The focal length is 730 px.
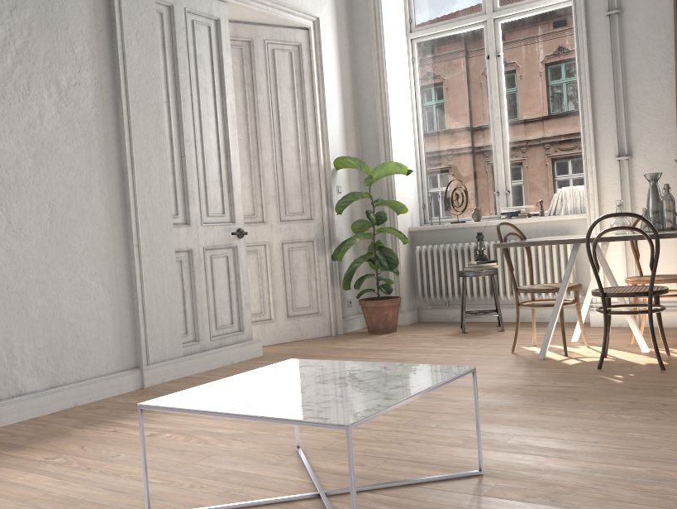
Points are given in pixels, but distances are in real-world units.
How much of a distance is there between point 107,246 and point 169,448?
179 centimetres

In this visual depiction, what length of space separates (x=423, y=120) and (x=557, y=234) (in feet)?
6.05

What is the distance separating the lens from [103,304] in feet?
15.2

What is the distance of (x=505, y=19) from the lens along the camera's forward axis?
6.88 m

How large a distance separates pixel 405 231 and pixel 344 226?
0.65 m

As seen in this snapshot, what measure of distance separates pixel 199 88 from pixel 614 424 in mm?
3768

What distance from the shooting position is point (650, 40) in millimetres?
5749

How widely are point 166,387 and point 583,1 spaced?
443cm

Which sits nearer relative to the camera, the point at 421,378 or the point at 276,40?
the point at 421,378

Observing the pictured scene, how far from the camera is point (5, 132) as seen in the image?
413 centimetres

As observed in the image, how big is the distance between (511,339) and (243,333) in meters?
2.09

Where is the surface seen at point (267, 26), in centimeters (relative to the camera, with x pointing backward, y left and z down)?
(-646, 63, -202)

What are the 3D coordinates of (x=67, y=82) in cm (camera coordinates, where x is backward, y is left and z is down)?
(-449, 168, -106)

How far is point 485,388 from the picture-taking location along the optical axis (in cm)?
409

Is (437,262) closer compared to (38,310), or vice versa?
(38,310)

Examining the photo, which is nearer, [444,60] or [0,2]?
[0,2]

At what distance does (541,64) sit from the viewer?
674cm

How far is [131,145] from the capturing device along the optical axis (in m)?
4.87

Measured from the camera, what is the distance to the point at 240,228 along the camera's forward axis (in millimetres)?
5765

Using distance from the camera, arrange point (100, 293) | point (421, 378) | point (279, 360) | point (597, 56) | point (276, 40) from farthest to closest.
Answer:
point (276, 40) > point (597, 56) > point (279, 360) > point (100, 293) > point (421, 378)

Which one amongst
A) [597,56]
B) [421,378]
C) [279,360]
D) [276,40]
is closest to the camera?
[421,378]

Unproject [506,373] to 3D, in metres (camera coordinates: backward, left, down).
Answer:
(-4.46, -1.01, 0.72)

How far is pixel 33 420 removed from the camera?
161 inches
